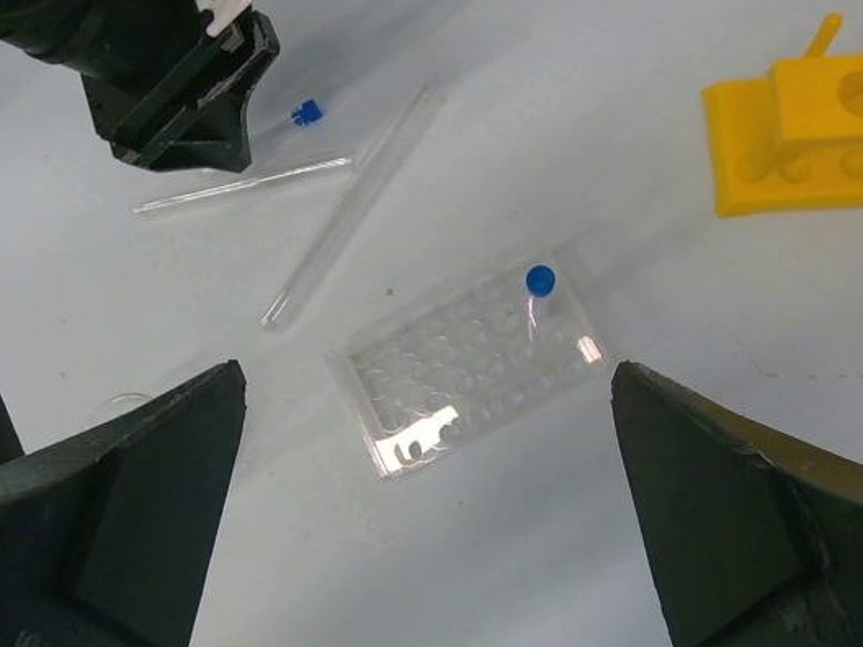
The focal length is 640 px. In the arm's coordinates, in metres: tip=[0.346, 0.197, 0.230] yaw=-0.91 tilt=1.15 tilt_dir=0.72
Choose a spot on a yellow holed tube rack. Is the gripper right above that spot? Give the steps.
Yellow holed tube rack: at (834, 131)
Spot straight below the gripper: (482, 429)
Error right in the picture ≈ 0.157 m
Error up in the picture ≈ 0.116 m
Picture right, in the arm's axes = (cos(yaw), sin(yaw)) = (cos(-0.91), sin(-0.91)) = (0.614, -0.790)
Picture up, in the arm's axes = (-sin(yaw), cos(yaw)) = (0.790, 0.614)
Move = error right × picture right + error up × picture up = 0.157 × (0.614, -0.790) + 0.116 × (0.790, 0.614) = (0.188, -0.053) m
New position = tip + move = (0.346, 0.197) + (0.188, -0.053) = (0.534, 0.144) m
Length of the move = √(0.188² + (-0.053)²) = 0.195 m
Lined up (within 0.02 m)? 0.195 ≥ 0.02, so no
